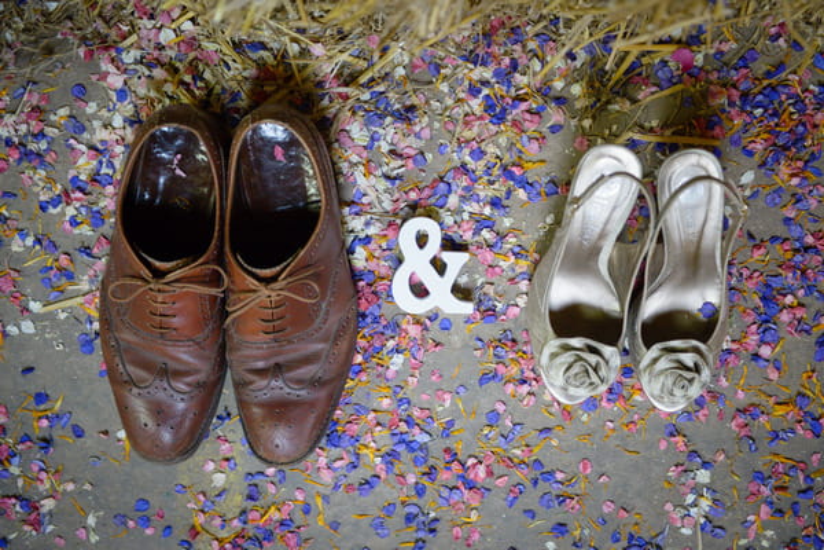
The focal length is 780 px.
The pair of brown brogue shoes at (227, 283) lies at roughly 64.6cm from the camera.
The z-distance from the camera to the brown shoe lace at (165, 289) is 62.3cm.
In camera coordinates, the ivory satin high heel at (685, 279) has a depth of 66.9cm.
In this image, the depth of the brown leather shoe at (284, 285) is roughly 62.6cm.
